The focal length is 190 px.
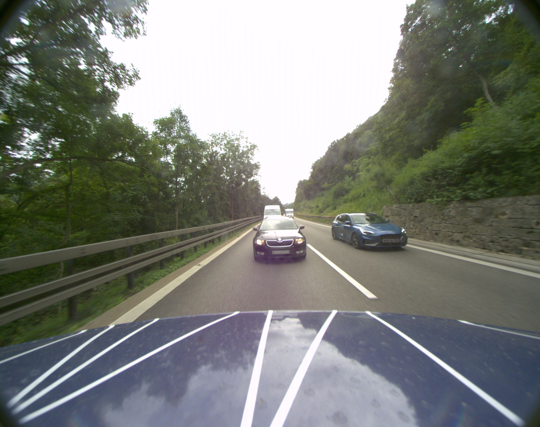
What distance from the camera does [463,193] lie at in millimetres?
7253

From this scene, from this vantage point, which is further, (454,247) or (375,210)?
(375,210)

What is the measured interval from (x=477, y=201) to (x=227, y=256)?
921 centimetres

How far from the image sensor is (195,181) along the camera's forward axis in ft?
68.1

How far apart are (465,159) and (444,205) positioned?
201 cm

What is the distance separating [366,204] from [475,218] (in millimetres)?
14803

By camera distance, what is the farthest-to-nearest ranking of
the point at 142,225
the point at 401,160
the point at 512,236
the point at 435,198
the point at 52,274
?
the point at 401,160
the point at 142,225
the point at 435,198
the point at 512,236
the point at 52,274

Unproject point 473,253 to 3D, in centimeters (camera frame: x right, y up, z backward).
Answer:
(673, -127, -631)

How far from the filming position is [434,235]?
26.2 feet

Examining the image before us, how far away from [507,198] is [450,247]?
2.22 metres

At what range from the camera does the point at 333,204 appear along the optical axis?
37.2 m

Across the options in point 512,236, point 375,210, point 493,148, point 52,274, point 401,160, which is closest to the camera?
point 52,274

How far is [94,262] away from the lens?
3.55 meters

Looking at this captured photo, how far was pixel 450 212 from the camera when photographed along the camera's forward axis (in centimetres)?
750

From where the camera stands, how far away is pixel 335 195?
3588 centimetres

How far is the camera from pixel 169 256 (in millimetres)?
5825

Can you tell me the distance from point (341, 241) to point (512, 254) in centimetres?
514

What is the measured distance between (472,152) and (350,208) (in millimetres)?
18837

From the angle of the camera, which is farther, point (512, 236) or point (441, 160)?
point (441, 160)

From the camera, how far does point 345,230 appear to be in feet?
29.1

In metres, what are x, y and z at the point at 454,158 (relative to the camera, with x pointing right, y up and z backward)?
(7.55, 2.36, -7.81)

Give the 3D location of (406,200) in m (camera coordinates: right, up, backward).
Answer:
(7.41, 0.81, -10.40)
